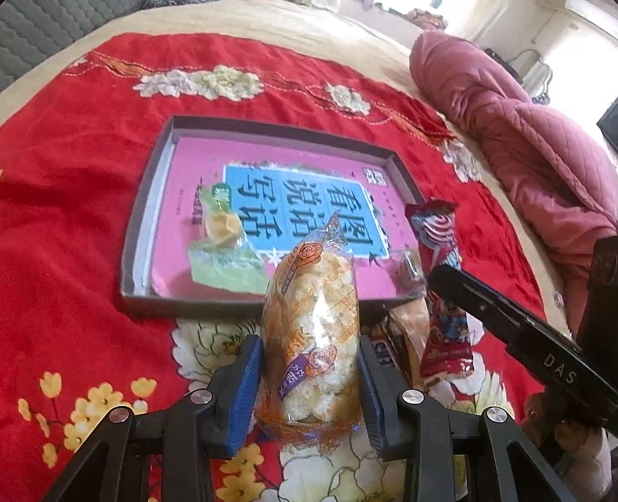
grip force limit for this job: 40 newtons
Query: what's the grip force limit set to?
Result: 40 newtons
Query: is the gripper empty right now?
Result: no, it's not
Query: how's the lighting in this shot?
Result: bright, brightest at the top right
Query: Is point [101, 158] nearer to the point the photo was taken from than point [466, 292]? Answer yes or no.
Result: no
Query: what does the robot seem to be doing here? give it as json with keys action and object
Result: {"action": "picking up or moving", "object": "clear bag of puffed snack"}
Query: I'm trying to figure out how much farther back the pink quilt at [523, 139] is than the red pack at [438, 249]. Any idea?
Result: 14.9 in
Query: What depth does the camera see the shallow grey box at [151, 171] at?
Result: 8.8 in
